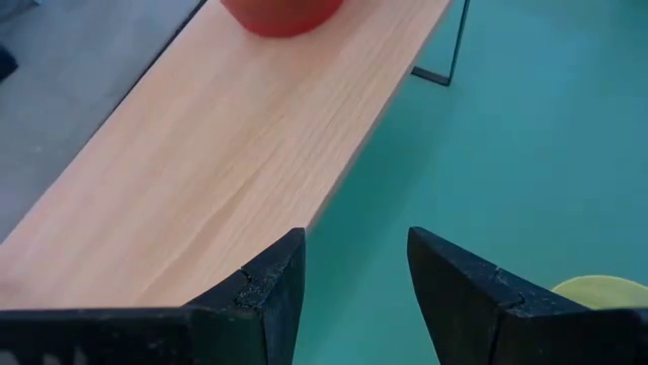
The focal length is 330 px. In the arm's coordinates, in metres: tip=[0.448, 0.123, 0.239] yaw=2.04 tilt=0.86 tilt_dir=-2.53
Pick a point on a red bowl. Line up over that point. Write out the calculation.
Red bowl: at (273, 18)
Spot straight below the gripper: (381, 322)
Error right in the picture ≈ -0.055 m
Error up in the picture ≈ 0.184 m
Picture right, in the arm's axes = (cos(yaw), sin(yaw)) = (cos(2.04), sin(2.04)) = (-0.452, 0.892)
Picture up, in the arm's axes = (-sin(yaw), cos(yaw)) = (-0.892, -0.452)
Move = error right × picture right + error up × picture up = -0.055 × (-0.452, 0.892) + 0.184 × (-0.892, -0.452) = (-0.139, -0.132) m
Goal = tip + move = (0.448, 0.123) + (-0.139, -0.132) = (0.309, -0.009) m
Distance to move = √((-0.139)² + (-0.132)²) = 0.192 m
Lined up already (within 0.02 m)? 0.192 ≥ 0.02, so no
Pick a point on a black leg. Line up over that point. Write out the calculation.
Black leg: at (443, 80)
Spot straight below the gripper: (381, 322)
Error right in the picture ≈ 0.096 m
Error up in the picture ≈ 0.258 m
Picture right, in the arm's axes = (cos(yaw), sin(yaw)) = (cos(2.04), sin(2.04)) = (-0.452, 0.892)
Picture up, in the arm's axes = (-sin(yaw), cos(yaw)) = (-0.892, -0.452)
Move = error right × picture right + error up × picture up = 0.096 × (-0.452, 0.892) + 0.258 × (-0.892, -0.452) = (-0.274, -0.031) m
Goal = tip + move = (0.448, 0.123) + (-0.274, -0.031) = (0.174, 0.092) m
Distance to move = √((-0.274)² + (-0.031)²) = 0.276 m
Lined up already (within 0.02 m)? 0.276 ≥ 0.02, so no
